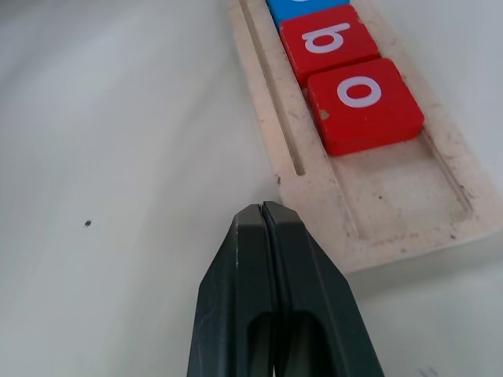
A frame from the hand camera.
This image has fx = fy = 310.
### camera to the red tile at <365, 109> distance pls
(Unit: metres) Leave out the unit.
0.103

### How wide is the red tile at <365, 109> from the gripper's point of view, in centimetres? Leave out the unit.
3.1

